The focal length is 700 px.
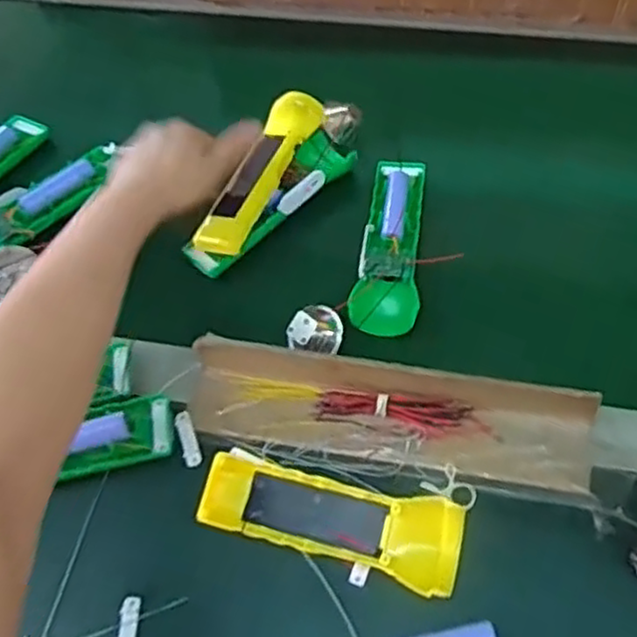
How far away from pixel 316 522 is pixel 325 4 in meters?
0.549

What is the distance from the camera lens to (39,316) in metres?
0.398

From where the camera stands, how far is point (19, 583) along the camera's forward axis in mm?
344

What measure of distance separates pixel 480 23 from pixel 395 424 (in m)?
0.458

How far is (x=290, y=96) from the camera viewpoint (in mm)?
606

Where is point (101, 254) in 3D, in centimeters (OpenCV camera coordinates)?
(-12.9, -4.4, 44.1)

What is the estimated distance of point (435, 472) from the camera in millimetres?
484

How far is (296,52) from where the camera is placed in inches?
38.23

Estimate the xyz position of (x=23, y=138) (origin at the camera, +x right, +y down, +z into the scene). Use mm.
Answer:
(-280, -178, 681)

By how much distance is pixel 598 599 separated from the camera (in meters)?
0.443

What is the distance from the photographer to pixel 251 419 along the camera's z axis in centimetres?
52.3

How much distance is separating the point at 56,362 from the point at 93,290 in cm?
4.9

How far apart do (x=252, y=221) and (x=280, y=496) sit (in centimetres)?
21.3

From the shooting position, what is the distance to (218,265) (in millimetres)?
579

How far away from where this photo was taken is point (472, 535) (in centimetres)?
46.9

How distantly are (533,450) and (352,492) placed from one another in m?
0.123

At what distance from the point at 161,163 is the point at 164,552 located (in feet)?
0.861

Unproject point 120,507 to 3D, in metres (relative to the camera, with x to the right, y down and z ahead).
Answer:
(-0.130, 0.119, 0.520)
